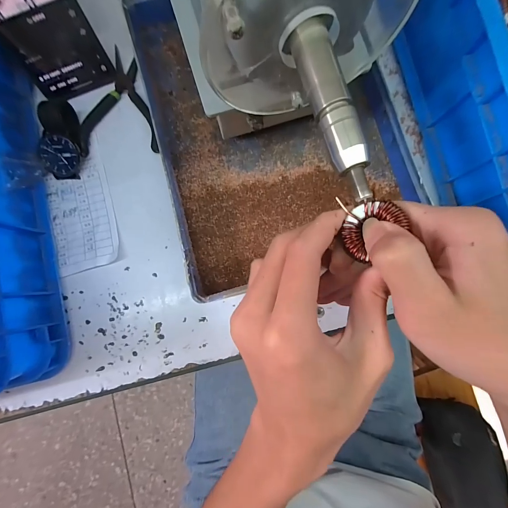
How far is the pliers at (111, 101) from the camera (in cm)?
28.9
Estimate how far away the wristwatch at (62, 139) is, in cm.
27.4
